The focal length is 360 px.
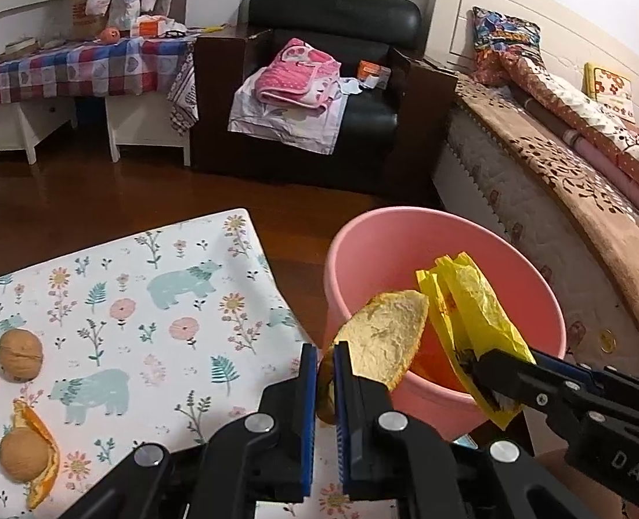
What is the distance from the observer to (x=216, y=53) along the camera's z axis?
40.68 inches

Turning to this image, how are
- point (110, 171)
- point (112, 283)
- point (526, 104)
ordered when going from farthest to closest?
1. point (110, 171)
2. point (526, 104)
3. point (112, 283)

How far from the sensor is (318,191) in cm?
136.0

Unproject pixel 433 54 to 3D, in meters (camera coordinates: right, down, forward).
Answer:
(0.555, -1.011, 1.489)

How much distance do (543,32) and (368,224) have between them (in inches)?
74.97

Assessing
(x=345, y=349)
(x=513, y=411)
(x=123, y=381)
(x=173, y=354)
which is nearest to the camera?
(x=345, y=349)

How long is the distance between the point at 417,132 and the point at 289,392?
4.124ft

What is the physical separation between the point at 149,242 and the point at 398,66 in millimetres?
1254

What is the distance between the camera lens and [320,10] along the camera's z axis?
1.342 m

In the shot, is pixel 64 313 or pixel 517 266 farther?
pixel 517 266

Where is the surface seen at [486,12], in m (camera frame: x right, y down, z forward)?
(0.789, -1.190, 1.278)

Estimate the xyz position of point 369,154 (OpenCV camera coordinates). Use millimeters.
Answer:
(180, -381, 1259)

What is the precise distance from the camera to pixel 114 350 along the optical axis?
9.15 inches

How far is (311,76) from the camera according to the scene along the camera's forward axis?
44.45 inches

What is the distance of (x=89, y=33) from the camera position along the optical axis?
1142mm

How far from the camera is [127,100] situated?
1.180 m

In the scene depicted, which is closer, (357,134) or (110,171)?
(357,134)

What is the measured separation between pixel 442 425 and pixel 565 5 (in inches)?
87.45

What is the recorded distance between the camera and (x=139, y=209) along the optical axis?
45.74 inches

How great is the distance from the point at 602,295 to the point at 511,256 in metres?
0.326

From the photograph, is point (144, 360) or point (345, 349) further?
point (144, 360)

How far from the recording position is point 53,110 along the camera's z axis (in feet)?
4.459

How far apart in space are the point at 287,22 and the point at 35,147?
145.3 centimetres
